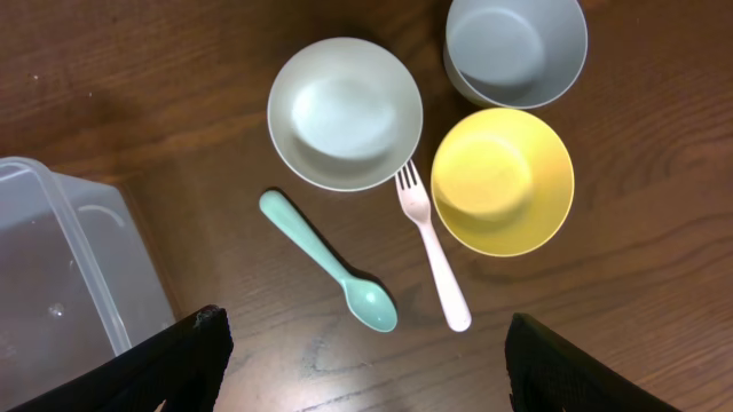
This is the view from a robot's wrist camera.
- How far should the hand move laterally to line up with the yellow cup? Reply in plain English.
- 125 millimetres right.
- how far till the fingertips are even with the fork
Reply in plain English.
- Approx. 235 millimetres.
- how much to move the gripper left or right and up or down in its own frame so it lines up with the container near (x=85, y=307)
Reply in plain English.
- Shift 237 millimetres left and 138 millimetres down.
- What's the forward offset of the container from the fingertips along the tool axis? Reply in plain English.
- Around 174 millimetres forward.
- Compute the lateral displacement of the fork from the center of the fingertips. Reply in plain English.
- That's 40 millimetres right.
